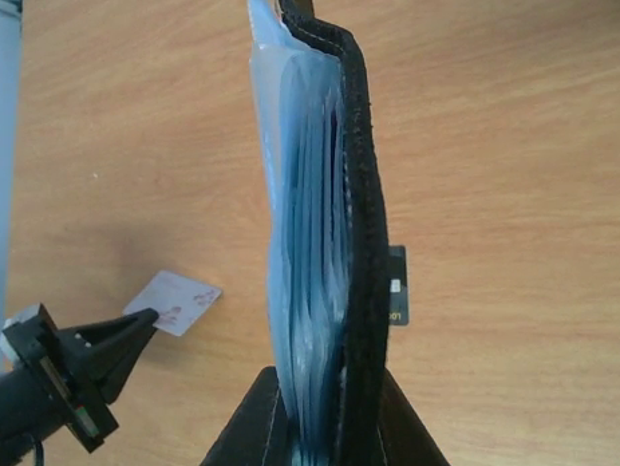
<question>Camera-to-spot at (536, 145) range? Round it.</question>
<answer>around 31 cm</answer>
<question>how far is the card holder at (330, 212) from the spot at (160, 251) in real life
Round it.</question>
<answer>around 46 cm</answer>
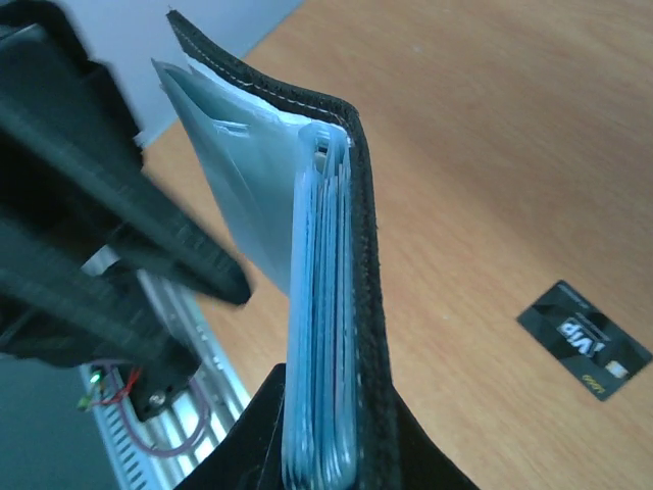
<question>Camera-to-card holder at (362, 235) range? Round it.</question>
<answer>around 7 cm</answer>
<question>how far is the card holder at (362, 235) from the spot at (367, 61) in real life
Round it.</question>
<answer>around 48 cm</answer>
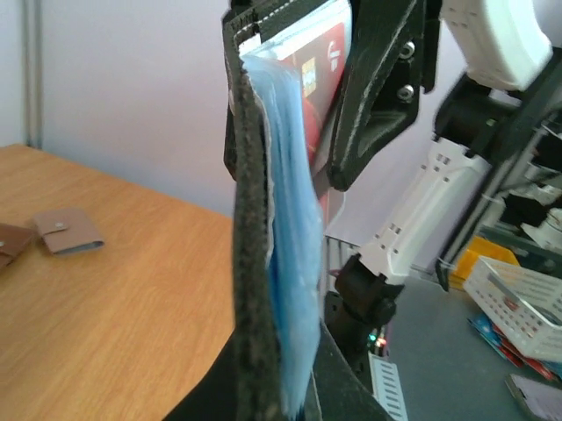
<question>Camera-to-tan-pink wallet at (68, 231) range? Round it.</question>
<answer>around 55 cm</answer>
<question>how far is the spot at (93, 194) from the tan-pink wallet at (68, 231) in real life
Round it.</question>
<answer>around 16 cm</answer>
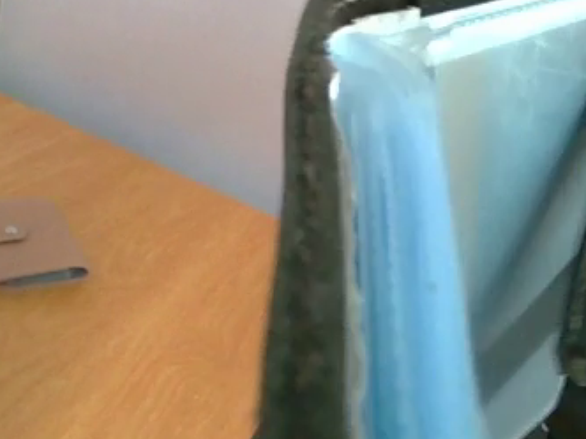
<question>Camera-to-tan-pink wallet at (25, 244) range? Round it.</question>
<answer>around 61 cm</answer>
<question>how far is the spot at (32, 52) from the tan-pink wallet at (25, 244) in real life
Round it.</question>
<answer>around 36 cm</answer>
